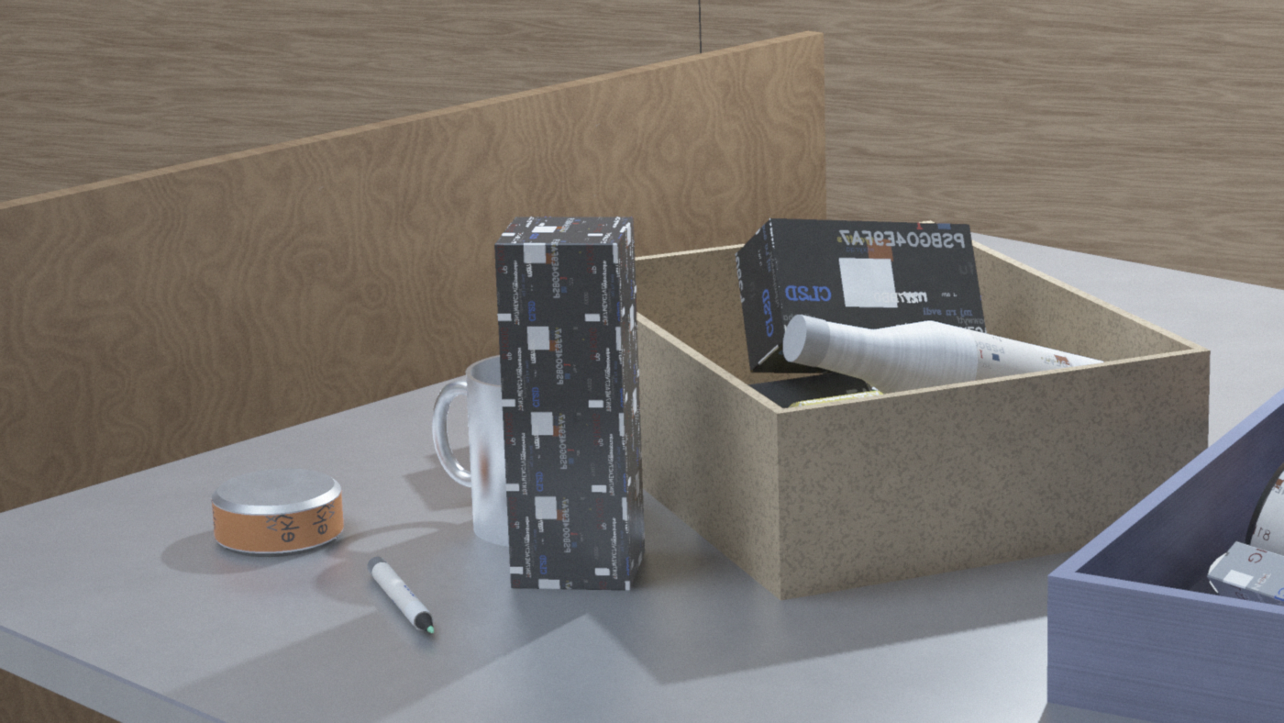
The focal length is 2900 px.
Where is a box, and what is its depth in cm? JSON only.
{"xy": [570, 401], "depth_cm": 176.9}
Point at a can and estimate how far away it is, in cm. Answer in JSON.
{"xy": [277, 512], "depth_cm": 186.8}
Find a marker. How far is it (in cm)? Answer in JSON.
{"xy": [401, 595], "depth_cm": 177.3}
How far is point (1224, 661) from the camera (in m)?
1.547
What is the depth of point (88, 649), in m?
1.735
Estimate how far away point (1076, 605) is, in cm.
158.5
